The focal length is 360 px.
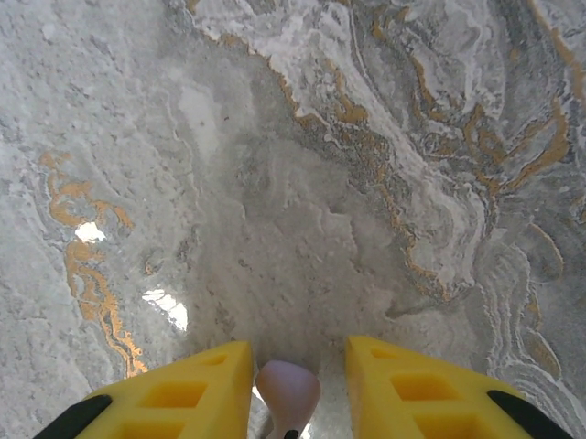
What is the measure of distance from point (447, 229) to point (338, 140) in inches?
1.39

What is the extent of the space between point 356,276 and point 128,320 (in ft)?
0.200

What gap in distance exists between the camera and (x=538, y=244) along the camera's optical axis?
9.0 centimetres

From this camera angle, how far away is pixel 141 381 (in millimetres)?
69

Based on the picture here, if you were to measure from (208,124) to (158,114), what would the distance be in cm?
1.2

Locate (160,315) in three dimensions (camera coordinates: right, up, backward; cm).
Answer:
(-3.5, -2.5, -9.3)

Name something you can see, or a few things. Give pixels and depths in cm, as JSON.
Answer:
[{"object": "pale earbud", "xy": [288, 391], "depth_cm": 8.4}]

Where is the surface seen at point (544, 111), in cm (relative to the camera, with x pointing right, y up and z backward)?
(6.0, 2.6, -8.5)

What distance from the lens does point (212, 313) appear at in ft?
0.306

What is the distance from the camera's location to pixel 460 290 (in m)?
0.092

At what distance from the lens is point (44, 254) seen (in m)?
0.091

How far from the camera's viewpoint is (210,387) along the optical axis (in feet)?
0.220

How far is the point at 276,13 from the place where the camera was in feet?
0.268

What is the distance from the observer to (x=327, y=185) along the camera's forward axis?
0.088m

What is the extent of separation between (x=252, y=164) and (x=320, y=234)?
2.4cm

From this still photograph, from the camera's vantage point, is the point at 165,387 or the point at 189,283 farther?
the point at 189,283
